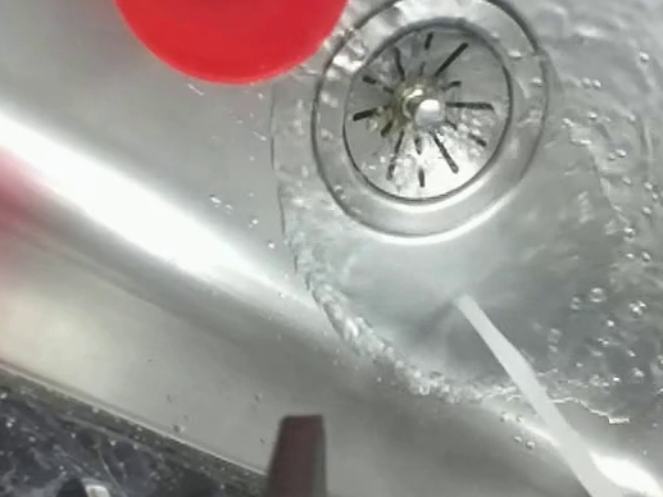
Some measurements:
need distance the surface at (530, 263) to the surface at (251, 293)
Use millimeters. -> 142
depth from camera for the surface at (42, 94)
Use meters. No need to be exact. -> 0.38
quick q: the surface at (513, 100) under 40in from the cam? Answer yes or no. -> Yes
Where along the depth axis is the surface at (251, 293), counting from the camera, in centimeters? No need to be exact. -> 43
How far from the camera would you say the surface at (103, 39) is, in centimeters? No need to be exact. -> 38
